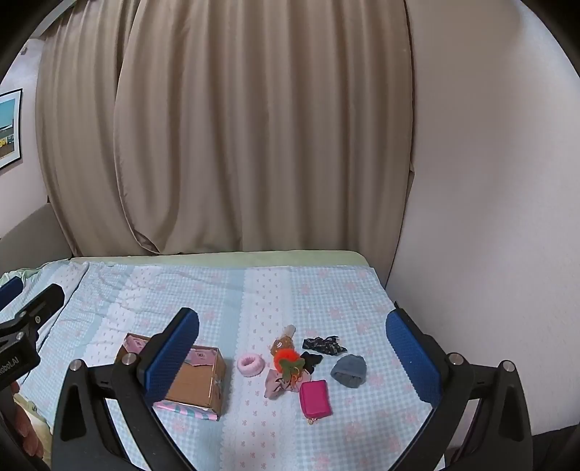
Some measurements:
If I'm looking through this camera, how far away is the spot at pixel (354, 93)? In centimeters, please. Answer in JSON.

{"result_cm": 75.4}

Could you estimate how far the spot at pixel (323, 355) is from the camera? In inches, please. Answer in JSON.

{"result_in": 23.4}

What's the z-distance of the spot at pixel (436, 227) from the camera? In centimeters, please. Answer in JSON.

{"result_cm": 67.4}

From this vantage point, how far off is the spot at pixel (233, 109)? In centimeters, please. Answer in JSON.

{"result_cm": 76.9}

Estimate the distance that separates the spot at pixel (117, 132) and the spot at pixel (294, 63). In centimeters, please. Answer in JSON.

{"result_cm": 81.8}

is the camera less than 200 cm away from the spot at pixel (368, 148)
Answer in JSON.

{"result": true}

